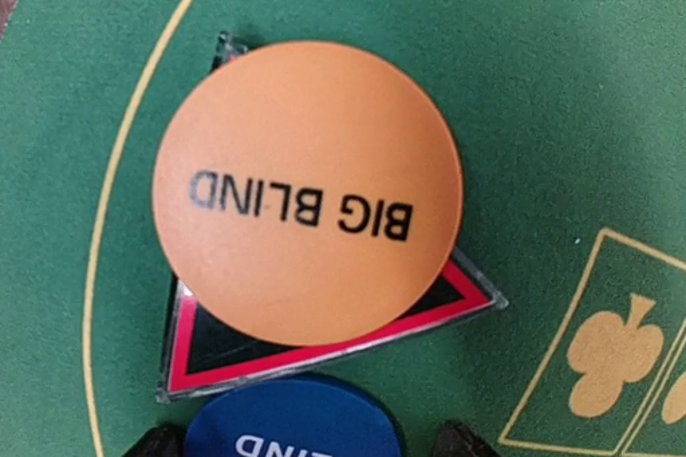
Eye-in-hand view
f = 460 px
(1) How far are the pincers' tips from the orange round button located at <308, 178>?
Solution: Approx. 6.4 centimeters.
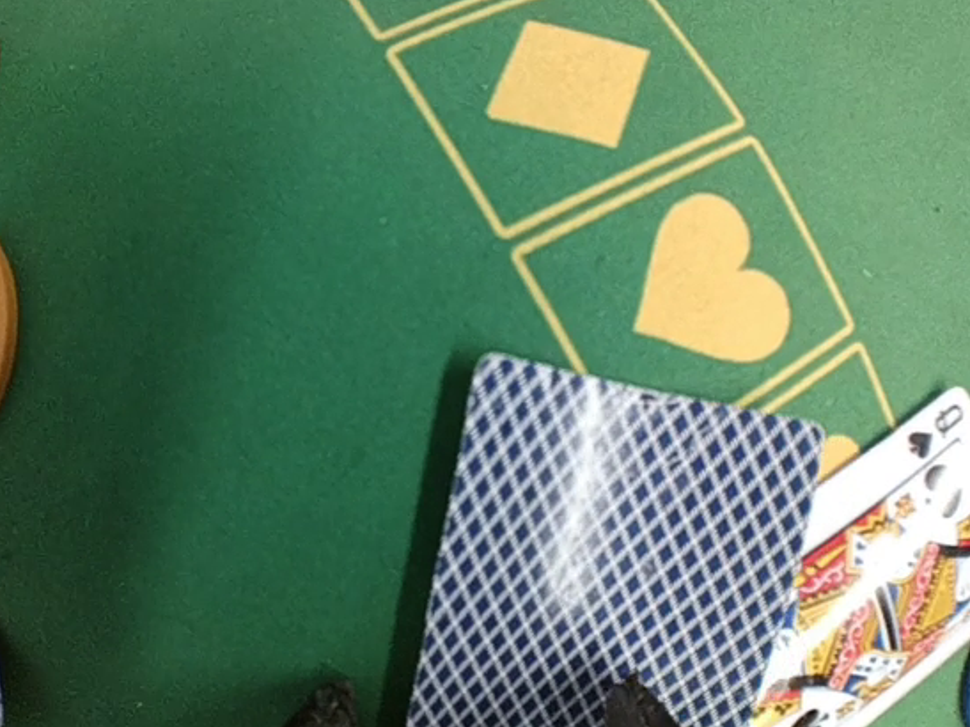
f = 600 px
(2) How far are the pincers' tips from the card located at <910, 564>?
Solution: Approx. 8.9 centimeters.
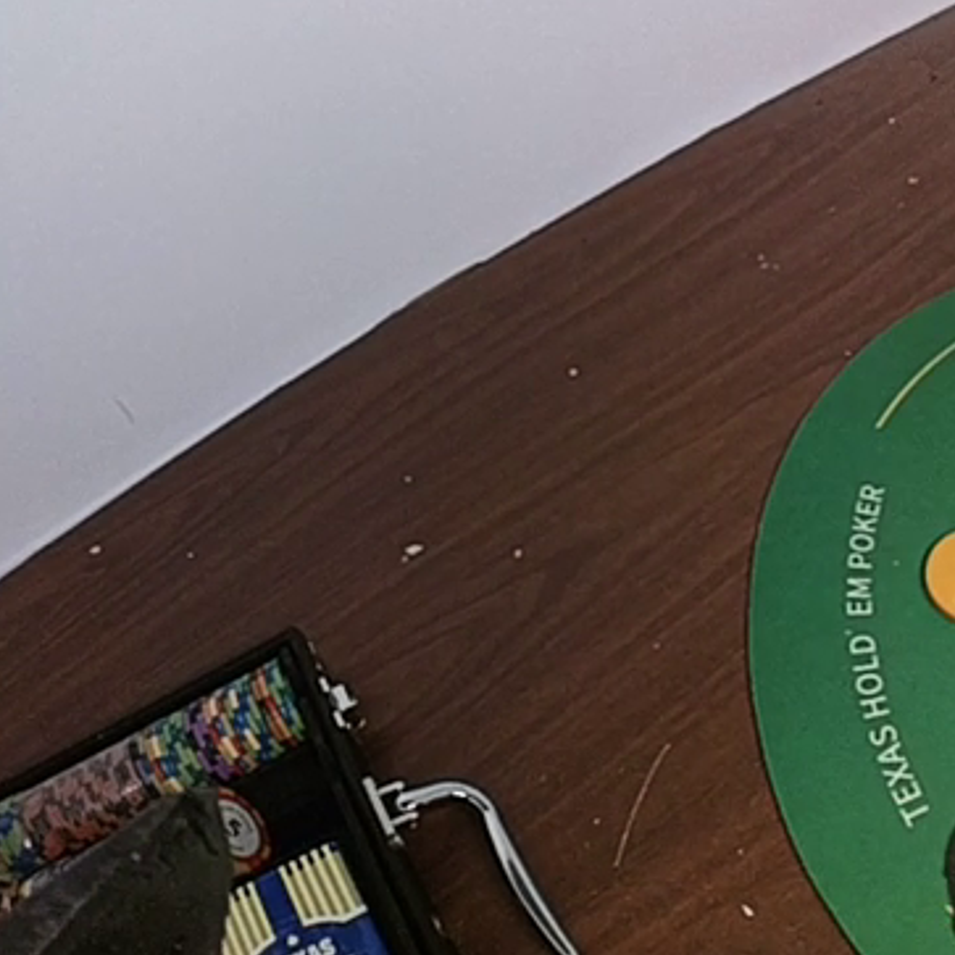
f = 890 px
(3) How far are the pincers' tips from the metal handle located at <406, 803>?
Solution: Approx. 25.8 centimeters.
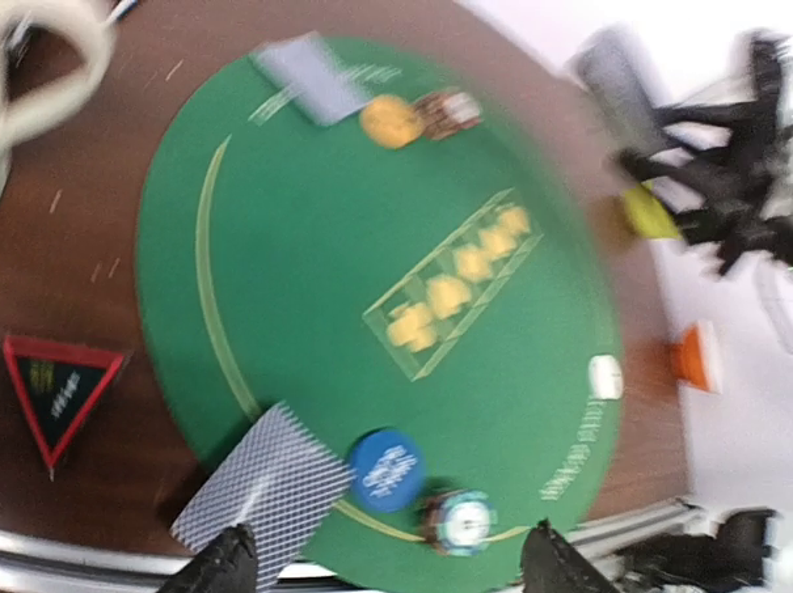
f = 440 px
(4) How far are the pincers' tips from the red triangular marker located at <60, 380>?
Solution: Approx. 16.6 centimeters.
